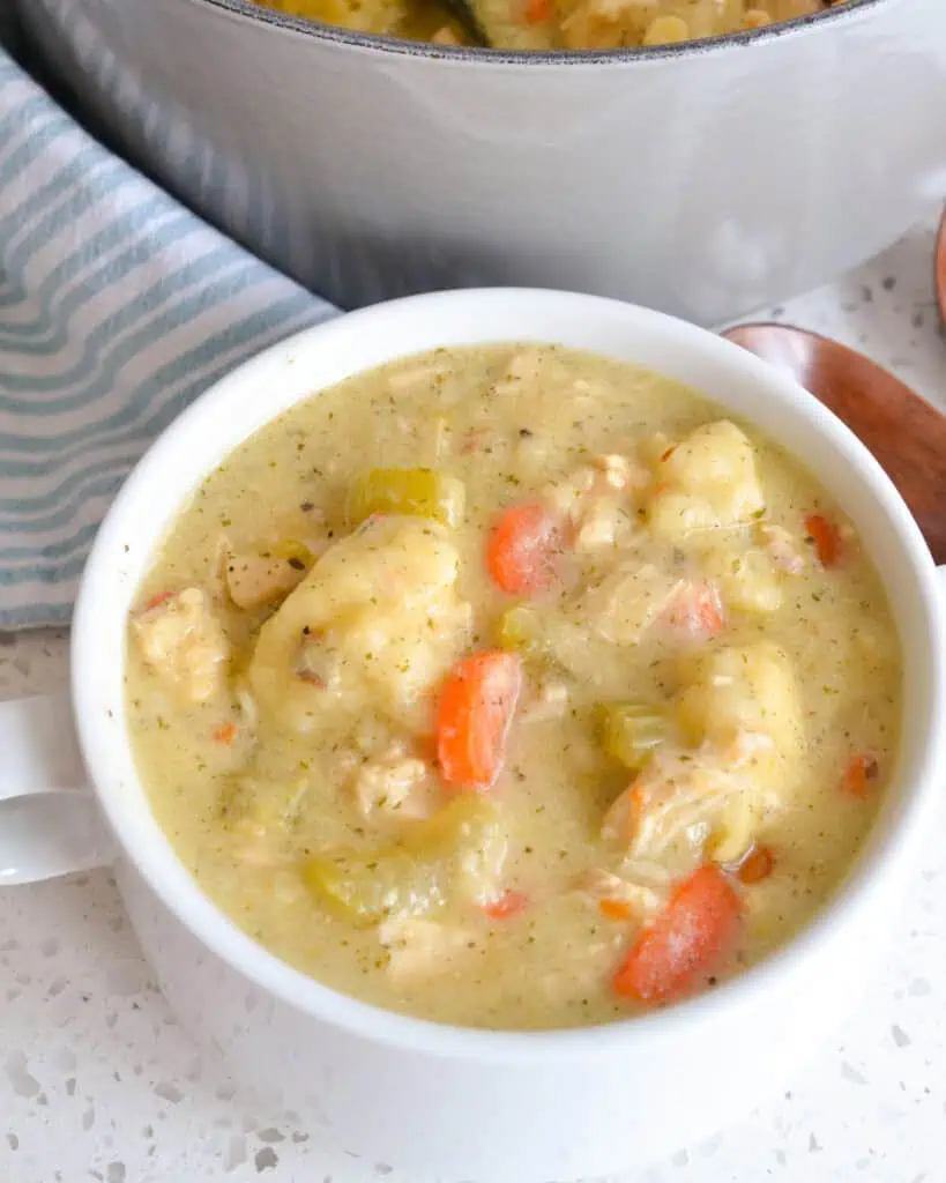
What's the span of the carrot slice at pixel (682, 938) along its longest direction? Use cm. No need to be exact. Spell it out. two centimetres
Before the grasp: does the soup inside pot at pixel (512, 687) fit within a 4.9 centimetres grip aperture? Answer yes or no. no
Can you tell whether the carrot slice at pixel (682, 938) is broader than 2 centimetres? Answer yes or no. no
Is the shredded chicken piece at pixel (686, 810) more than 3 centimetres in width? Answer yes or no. no
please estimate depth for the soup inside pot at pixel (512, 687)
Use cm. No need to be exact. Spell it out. thirty-four centimetres
